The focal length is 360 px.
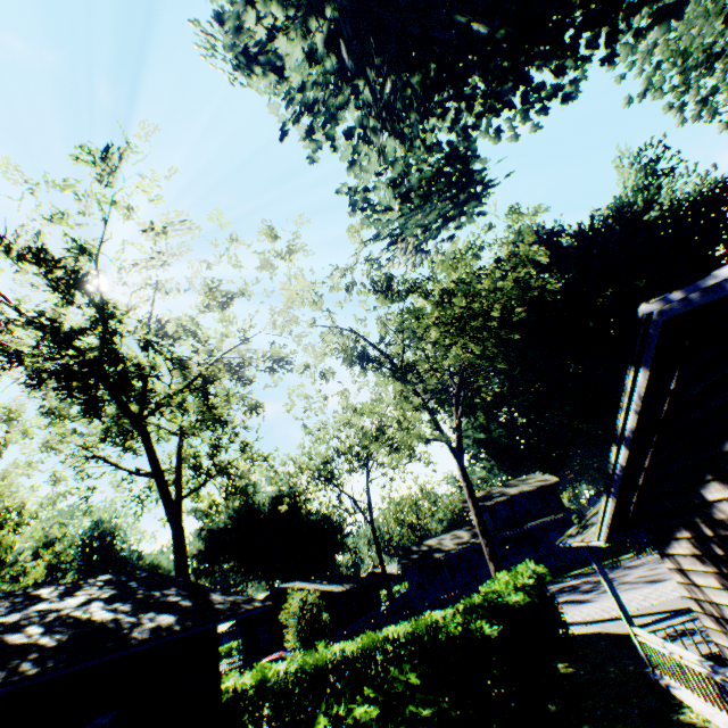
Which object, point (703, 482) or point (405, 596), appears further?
point (405, 596)

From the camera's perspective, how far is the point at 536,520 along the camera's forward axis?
39.4 meters

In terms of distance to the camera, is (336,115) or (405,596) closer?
(336,115)

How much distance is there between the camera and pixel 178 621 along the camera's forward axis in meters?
7.48

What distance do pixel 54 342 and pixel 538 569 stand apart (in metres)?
21.7

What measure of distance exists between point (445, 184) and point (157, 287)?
12.0 m

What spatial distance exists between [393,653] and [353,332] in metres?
16.4

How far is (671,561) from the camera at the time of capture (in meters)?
6.59

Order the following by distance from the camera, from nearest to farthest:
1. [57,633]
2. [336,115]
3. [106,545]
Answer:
[336,115], [57,633], [106,545]

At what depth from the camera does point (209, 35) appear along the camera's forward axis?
25.6 feet

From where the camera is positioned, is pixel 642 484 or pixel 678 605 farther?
pixel 678 605

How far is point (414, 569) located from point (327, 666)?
28737mm

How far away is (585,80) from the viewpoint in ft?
29.6

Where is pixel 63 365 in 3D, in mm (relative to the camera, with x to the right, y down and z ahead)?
(-13038, 74, 15773)

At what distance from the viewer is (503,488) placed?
46.9 meters

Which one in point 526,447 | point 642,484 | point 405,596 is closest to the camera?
point 642,484

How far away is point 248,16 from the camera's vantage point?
437 centimetres

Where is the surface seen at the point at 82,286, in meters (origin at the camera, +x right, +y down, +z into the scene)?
(-11.31, -3.13, 14.62)

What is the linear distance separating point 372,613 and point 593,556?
46.5m

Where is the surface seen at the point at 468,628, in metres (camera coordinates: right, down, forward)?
(1.96, 4.98, 6.85)

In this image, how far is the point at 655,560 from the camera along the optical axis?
25.3 metres

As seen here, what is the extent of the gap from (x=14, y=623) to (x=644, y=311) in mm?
12390

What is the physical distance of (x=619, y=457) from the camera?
5895mm
